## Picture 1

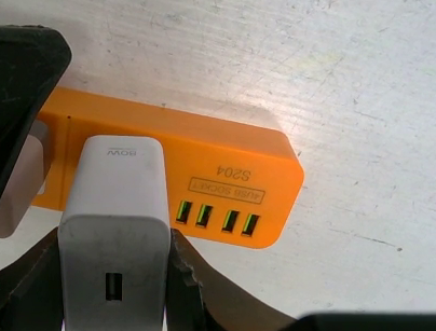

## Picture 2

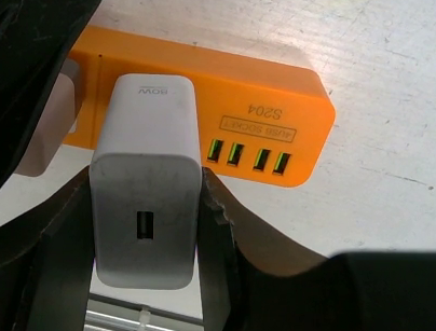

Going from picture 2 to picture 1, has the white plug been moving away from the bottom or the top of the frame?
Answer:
the top
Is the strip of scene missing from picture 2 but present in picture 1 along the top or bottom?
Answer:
top
